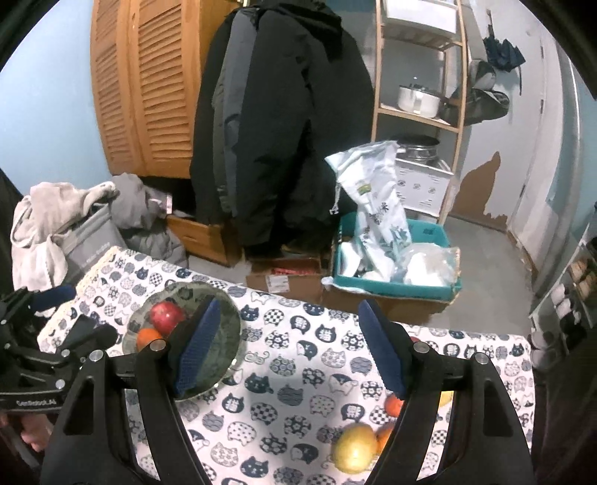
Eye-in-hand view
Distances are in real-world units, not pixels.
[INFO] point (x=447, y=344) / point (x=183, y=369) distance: 18 in.
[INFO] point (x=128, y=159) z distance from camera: 33 in.
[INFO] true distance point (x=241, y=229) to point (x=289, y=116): 13 in.
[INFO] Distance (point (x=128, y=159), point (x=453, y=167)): 52 in.
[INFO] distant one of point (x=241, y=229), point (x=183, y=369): Point (x=241, y=229).
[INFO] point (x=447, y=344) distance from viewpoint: 13 in.
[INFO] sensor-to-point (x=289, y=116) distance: 19 in.
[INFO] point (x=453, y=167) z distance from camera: 23 in.
